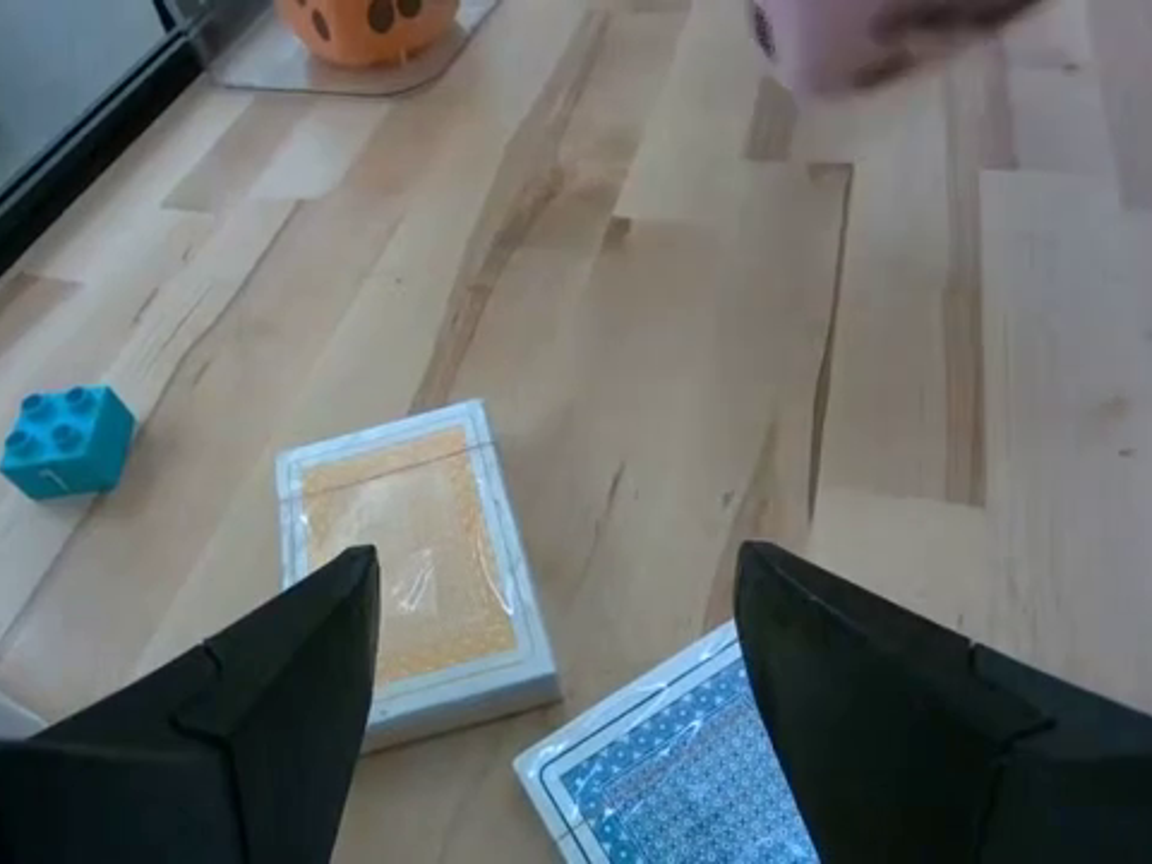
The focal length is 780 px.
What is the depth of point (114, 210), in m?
0.38
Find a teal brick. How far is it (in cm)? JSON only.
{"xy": [70, 435], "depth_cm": 25.5}
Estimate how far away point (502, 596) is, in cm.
19.6
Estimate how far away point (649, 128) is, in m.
0.34
